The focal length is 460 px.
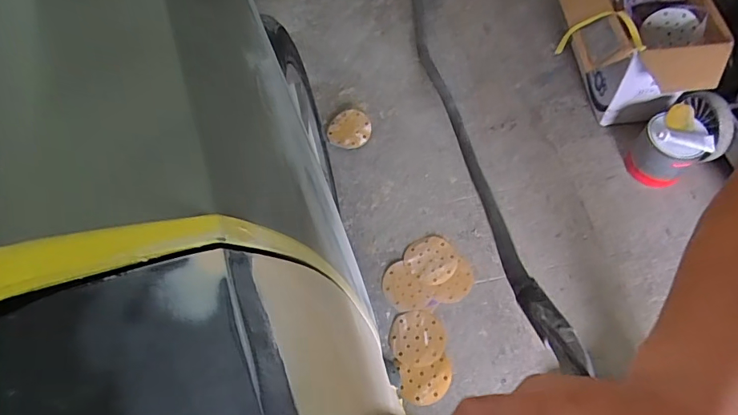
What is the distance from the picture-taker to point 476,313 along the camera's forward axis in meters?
1.23

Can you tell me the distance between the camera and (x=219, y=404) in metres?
0.17

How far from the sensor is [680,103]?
133.5cm

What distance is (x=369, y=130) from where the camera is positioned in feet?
5.03

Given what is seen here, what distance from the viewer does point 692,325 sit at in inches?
9.56

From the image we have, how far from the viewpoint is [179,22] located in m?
0.31

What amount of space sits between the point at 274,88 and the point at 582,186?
1.21 metres

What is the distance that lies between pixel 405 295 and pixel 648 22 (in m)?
1.09

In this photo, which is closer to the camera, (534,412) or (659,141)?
(534,412)

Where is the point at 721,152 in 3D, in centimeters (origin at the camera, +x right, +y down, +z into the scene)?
(99.3, -15.3, 127.0)

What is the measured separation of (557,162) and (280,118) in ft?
4.05

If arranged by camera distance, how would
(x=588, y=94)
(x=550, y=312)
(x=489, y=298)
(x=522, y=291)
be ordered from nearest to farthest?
(x=550, y=312) < (x=522, y=291) < (x=489, y=298) < (x=588, y=94)

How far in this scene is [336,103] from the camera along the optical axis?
163.3 centimetres

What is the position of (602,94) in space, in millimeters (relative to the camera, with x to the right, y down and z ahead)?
(754, -363, 1475)

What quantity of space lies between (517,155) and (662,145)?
396 mm

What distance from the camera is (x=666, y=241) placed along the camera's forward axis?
1.26m

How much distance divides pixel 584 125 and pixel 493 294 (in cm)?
68.3

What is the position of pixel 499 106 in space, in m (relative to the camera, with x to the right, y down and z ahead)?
(0.453, -0.346, 1.584)

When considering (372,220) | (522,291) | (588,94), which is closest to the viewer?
(522,291)

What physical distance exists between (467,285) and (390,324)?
0.794 ft

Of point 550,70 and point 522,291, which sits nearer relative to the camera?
point 522,291

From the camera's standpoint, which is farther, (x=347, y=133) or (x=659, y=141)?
(x=347, y=133)

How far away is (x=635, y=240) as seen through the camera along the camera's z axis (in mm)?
1280
